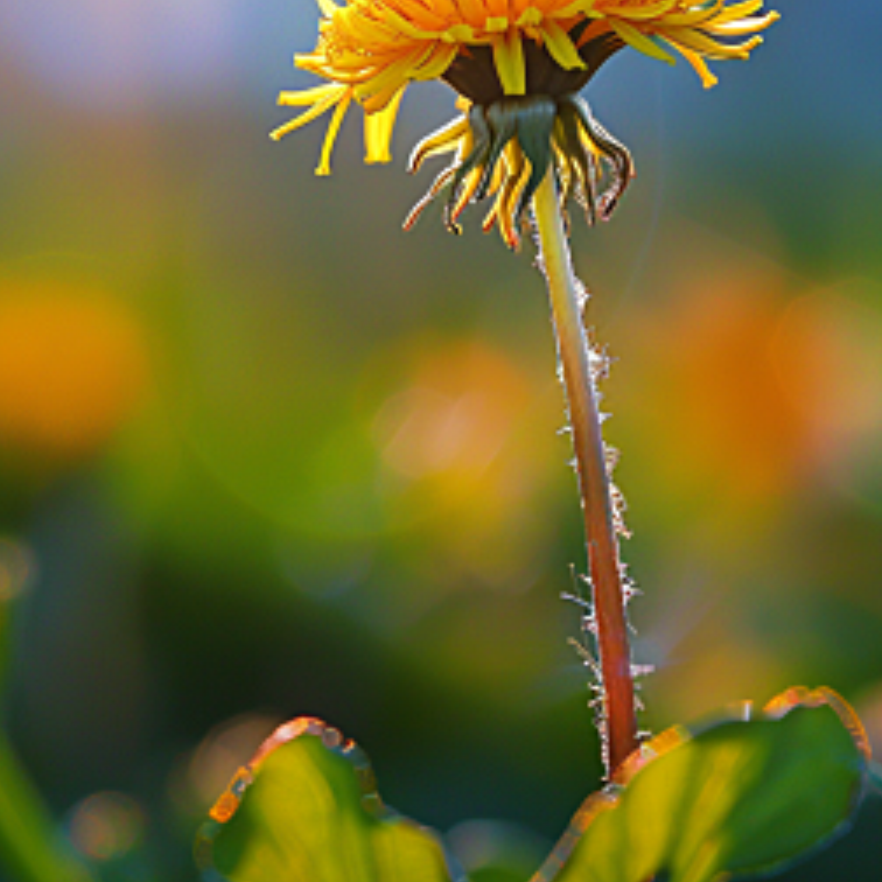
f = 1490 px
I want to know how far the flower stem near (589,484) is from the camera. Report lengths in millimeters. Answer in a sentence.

In this image, the depth of the flower stem near (589,484) is roughly 121 millimeters.

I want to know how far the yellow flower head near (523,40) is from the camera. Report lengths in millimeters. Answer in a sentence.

In this image, the depth of the yellow flower head near (523,40) is roughly 127 millimeters.

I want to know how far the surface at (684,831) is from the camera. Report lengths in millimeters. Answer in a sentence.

In this image, the depth of the surface at (684,831) is roughly 90 millimeters.

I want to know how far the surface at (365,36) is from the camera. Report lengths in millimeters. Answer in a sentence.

In this image, the depth of the surface at (365,36) is roughly 126 millimeters.

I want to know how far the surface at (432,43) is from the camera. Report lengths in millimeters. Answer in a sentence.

In this image, the depth of the surface at (432,43) is roughly 127 millimeters.

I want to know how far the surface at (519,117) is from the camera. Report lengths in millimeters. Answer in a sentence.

In this image, the depth of the surface at (519,117) is roughly 128 millimeters.

